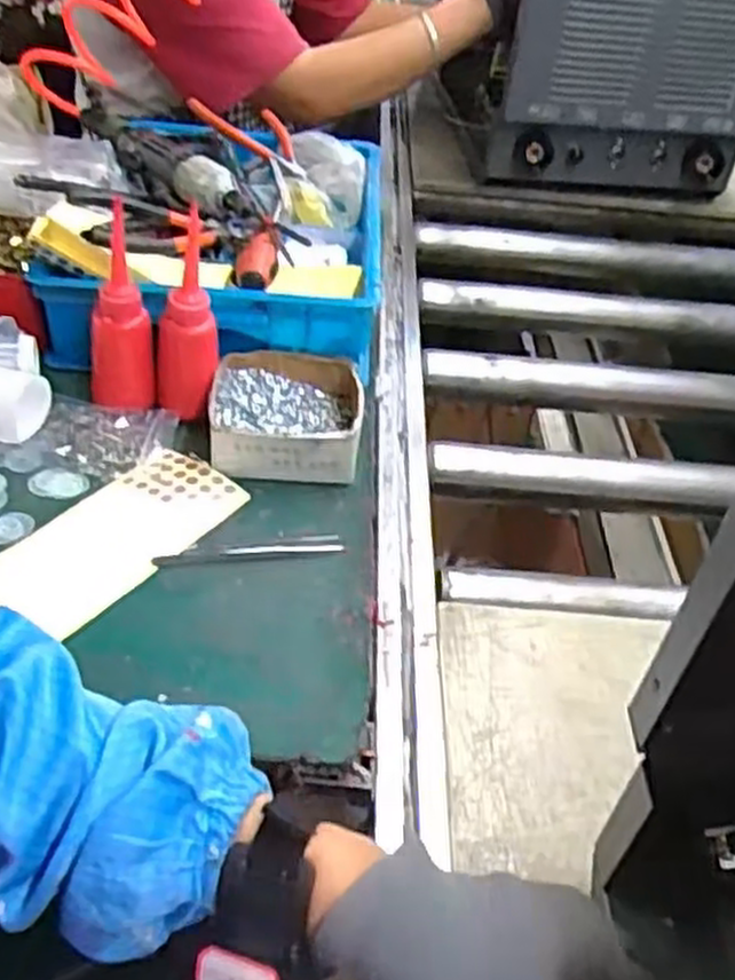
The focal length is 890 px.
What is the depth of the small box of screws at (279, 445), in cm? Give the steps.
Edge pixels: (209, 415), (364, 415)
True span ≈ 11.9 cm
Span in pixels = 364 − 209 = 155 px
Depth = focal length × true span / span in pixels = 890 × 11.9 / 155 = 68.3 cm
